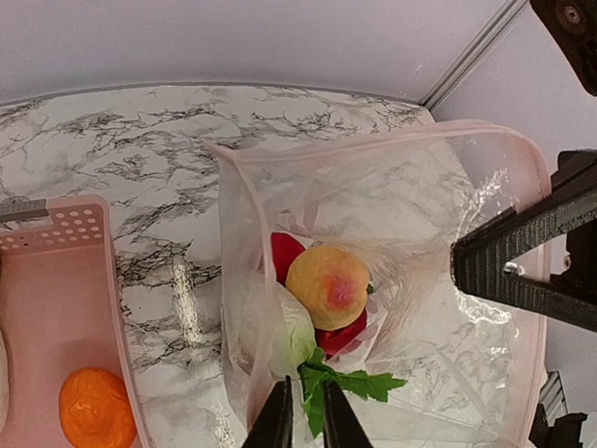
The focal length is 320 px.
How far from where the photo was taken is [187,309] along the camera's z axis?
31.4 centimetres

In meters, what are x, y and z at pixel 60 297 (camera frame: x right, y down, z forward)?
(-0.257, 0.071, 0.258)

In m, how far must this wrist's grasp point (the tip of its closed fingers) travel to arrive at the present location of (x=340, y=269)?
0.158

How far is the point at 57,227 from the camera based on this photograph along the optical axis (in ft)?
0.808

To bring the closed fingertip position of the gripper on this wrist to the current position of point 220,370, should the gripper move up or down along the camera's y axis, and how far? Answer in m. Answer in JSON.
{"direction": "down", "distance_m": 0.092}

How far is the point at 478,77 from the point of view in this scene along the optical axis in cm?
59.7

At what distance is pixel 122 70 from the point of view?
402 millimetres

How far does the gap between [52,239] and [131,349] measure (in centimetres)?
14.2

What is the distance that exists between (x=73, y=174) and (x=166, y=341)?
241 millimetres

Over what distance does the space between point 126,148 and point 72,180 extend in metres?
0.085

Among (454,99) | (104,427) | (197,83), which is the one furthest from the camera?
(454,99)

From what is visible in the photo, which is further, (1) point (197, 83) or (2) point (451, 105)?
(2) point (451, 105)

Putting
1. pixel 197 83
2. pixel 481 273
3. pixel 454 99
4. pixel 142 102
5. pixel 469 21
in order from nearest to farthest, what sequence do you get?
pixel 481 273 < pixel 142 102 < pixel 197 83 < pixel 469 21 < pixel 454 99

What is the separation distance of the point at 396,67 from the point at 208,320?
1.995ft

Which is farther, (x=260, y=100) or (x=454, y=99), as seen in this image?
(x=454, y=99)

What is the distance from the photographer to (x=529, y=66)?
481 mm

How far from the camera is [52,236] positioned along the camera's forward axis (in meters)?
0.255

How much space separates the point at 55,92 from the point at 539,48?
0.903m

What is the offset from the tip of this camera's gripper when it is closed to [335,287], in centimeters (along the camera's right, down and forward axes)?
(2.3, -0.9, 14.7)

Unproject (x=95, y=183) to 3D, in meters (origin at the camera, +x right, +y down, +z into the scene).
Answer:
(-0.260, -0.058, 0.331)

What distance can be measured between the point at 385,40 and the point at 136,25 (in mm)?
442

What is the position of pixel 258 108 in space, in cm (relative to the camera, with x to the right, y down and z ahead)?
(-7.4, -19.8, 48.6)

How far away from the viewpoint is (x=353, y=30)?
0.483 metres

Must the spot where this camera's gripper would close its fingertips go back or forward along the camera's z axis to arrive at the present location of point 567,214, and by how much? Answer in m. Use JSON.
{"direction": "back", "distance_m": 0.019}

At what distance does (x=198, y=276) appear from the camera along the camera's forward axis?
1.097 ft

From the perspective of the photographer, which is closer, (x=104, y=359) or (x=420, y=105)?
(x=104, y=359)

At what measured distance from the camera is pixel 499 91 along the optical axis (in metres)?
0.560
